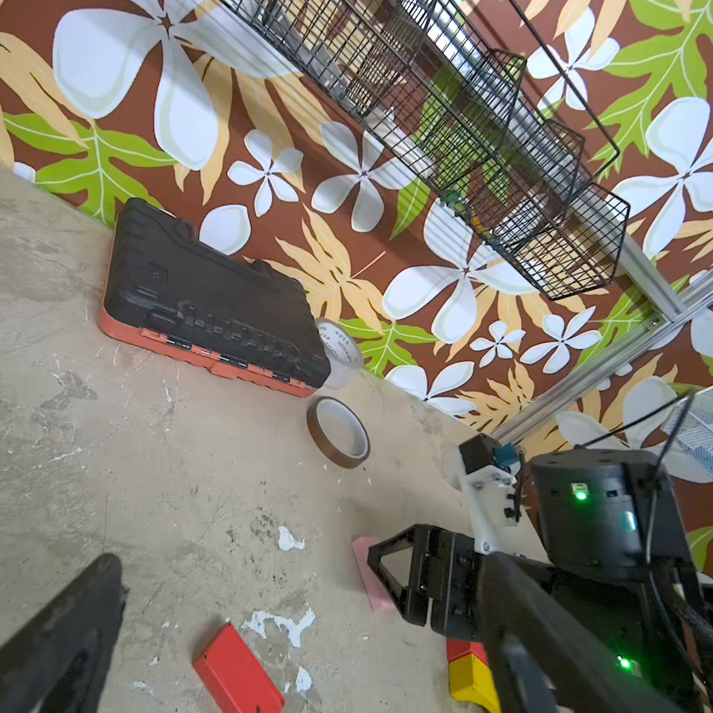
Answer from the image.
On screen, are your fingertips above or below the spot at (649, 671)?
Above

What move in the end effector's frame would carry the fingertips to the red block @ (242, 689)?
0.036 m left; 0.204 m down; 0.076 m forward

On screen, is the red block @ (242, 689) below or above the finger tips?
Below

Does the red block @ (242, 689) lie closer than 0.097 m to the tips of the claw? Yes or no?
No

